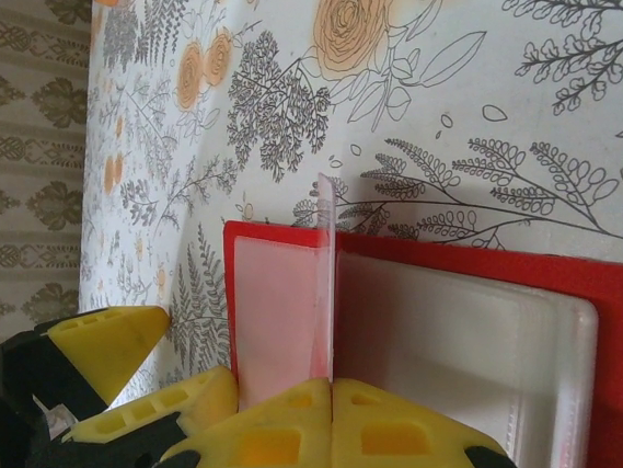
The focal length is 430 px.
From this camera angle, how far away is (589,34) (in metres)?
0.082

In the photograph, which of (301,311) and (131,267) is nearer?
(301,311)

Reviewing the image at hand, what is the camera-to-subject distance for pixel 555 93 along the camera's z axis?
8.7 centimetres

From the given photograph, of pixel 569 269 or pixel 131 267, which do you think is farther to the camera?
pixel 131 267

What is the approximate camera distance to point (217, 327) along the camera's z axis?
0.708 feet

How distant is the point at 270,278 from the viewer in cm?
16.4

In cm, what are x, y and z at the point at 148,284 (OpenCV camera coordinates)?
(-11.7, 3.6, 31.1)

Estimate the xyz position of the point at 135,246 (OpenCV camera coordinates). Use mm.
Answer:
(-140, 10, 344)

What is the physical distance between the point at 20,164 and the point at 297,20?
0.555 m

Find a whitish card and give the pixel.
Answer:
(325,266)

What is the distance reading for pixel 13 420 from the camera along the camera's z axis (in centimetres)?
18.6

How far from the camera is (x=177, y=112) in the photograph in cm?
27.2

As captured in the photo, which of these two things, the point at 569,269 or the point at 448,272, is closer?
the point at 569,269

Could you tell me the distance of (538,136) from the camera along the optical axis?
0.294 ft

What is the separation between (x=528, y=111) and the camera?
9.2cm

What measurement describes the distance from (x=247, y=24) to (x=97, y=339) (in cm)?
19.0

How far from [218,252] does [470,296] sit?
0.487ft

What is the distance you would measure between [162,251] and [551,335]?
25.4cm

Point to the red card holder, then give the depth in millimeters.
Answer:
[619,338], 74 millimeters
